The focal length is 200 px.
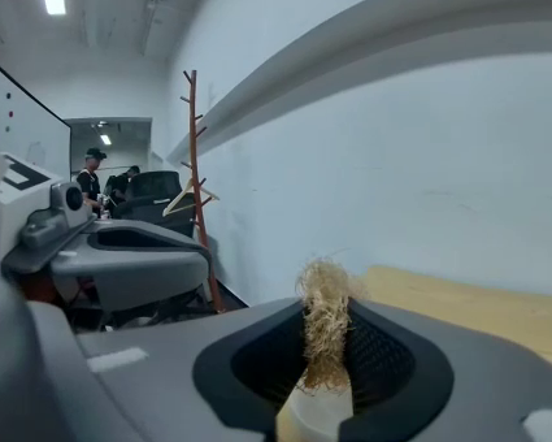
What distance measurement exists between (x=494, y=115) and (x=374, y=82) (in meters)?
0.334

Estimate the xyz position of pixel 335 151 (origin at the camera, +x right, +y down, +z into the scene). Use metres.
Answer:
(0.190, -0.230, 0.596)

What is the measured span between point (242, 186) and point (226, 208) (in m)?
0.306

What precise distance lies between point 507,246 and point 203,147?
1.923 meters

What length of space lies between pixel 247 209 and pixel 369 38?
99.5cm

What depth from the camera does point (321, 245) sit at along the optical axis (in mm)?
743

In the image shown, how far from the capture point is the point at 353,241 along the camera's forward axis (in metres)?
0.617

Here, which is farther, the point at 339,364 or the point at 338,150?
the point at 338,150

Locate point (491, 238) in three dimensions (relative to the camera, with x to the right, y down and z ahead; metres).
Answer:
(0.487, 0.056, 0.281)

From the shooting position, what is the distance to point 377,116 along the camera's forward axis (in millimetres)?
453

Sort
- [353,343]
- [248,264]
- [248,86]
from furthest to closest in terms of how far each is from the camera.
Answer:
[248,264] → [248,86] → [353,343]

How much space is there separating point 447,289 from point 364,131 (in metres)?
0.494

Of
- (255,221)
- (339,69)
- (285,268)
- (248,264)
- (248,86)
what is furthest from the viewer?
(248,264)

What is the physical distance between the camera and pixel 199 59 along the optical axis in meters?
1.178

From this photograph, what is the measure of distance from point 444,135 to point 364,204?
30.3 cm

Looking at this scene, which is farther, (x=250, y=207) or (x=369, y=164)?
(x=250, y=207)

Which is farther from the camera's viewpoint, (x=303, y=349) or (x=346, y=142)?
(x=346, y=142)

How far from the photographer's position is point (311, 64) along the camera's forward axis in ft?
1.906

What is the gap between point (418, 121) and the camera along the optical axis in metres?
0.364

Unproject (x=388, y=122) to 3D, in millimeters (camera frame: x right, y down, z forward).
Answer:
(296, -269, 430)

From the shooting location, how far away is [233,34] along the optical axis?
29.65 inches

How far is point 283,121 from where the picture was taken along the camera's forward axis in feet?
2.536

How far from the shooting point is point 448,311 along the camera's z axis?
290mm
